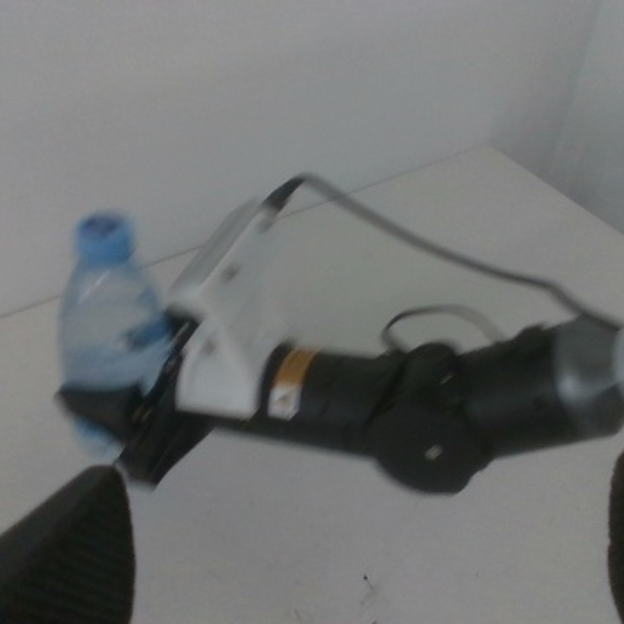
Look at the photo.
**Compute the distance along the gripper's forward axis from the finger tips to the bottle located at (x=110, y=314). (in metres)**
about 0.294 metres

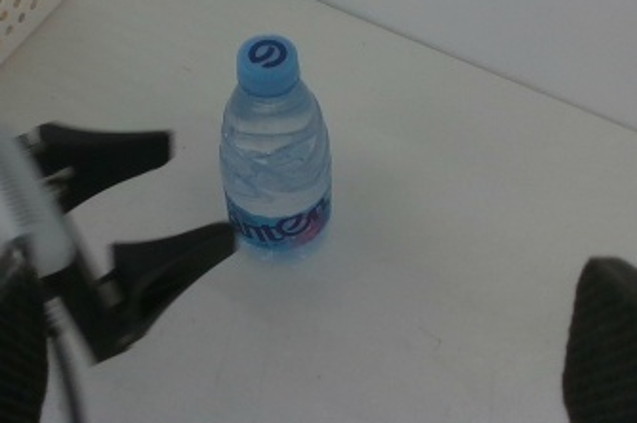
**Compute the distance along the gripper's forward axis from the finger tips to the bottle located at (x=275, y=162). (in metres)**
about 0.326 metres

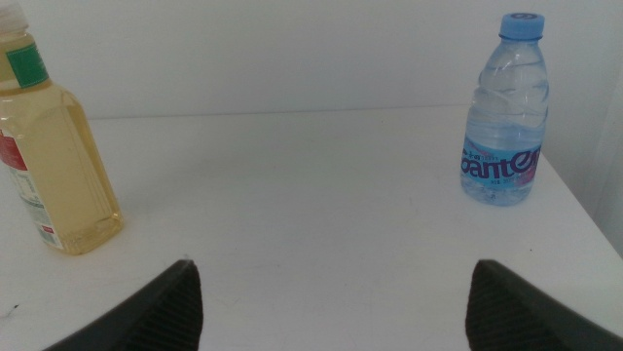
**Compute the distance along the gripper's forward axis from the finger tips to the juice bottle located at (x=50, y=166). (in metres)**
about 0.220 metres

